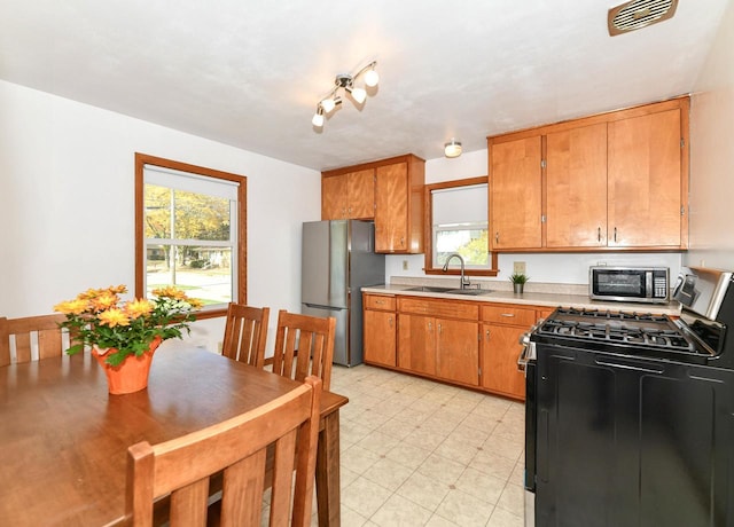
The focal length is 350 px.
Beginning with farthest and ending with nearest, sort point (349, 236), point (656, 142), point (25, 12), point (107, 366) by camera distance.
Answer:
point (349, 236), point (656, 142), point (25, 12), point (107, 366)

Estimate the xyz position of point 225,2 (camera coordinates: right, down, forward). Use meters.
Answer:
(-0.64, -1.18, 1.58)

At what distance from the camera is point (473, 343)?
314cm

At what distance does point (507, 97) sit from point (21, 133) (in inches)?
131

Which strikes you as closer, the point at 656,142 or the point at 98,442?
the point at 98,442

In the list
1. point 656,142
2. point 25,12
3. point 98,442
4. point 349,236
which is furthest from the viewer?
point 349,236

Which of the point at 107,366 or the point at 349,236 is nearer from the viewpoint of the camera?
the point at 107,366

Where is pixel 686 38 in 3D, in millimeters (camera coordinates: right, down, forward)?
(1666, -1175, 1815)

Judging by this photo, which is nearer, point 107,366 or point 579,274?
point 107,366

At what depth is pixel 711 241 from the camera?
1.83 m

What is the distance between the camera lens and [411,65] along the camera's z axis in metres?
2.06

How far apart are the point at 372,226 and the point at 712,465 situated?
3.35 m

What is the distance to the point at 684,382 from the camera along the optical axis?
4.07ft

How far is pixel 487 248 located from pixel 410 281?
3.42 feet

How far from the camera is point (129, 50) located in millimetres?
1932

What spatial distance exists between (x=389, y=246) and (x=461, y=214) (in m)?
0.87

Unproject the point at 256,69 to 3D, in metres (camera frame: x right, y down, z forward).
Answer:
(-0.67, -1.18, 2.11)

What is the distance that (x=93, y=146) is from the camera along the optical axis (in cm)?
263

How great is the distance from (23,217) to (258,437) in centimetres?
276

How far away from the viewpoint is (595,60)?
2.01m

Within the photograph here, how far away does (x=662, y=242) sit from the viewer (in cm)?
253

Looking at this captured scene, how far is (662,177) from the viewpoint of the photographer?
99.1 inches

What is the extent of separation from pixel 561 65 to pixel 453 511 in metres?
2.54
